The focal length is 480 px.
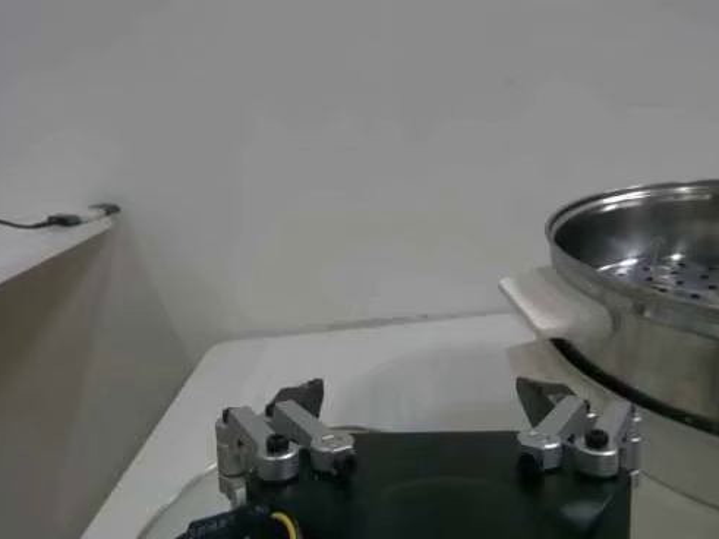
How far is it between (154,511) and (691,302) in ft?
1.518

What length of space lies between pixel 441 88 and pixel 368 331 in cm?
34.8

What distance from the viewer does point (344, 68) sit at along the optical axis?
612 millimetres

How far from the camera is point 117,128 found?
0.663 meters

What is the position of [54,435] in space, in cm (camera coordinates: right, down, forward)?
(-50.1, 27.4, 82.6)

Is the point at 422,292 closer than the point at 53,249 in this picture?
No

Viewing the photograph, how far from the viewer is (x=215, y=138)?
657mm

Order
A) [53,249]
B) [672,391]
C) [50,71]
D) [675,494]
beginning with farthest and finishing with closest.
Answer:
[50,71] > [53,249] > [675,494] > [672,391]

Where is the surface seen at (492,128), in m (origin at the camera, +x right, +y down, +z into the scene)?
(0.176, -0.185, 0.620)

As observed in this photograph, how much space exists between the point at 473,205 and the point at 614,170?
195 mm

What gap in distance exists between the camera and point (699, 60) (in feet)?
1.871

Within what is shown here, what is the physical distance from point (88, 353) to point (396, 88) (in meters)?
0.610

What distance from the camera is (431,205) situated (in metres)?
0.663

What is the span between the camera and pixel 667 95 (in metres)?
0.587

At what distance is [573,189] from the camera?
25.16 inches

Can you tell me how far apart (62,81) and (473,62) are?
52.9cm

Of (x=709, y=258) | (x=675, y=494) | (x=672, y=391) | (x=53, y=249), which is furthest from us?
(x=53, y=249)

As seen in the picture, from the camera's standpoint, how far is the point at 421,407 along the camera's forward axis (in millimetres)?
527

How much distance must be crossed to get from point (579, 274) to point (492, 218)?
38.1 cm

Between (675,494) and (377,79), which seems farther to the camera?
(377,79)

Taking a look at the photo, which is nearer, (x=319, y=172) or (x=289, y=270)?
(x=319, y=172)

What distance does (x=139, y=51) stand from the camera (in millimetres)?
629

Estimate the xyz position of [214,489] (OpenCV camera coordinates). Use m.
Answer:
(-0.135, 0.207, 0.459)
